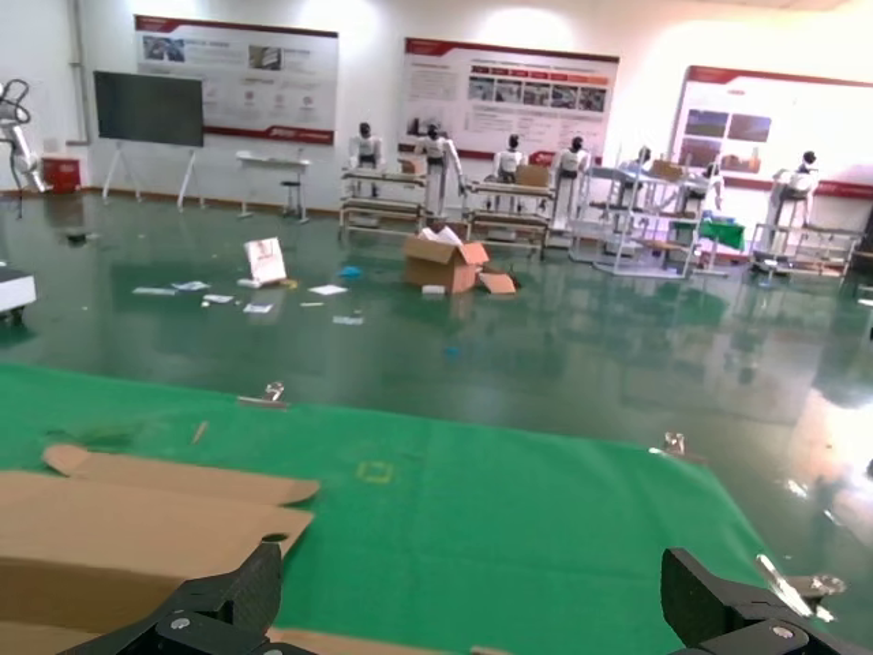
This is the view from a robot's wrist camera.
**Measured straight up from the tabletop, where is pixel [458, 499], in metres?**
Approximately 0.000 metres.

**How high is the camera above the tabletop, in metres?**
Approximately 0.370 metres.

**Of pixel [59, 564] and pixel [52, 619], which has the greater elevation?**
Pixel [59, 564].

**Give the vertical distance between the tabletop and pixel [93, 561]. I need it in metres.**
Approximately 0.056 metres.

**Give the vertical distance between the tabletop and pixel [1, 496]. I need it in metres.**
Approximately 0.027 metres.

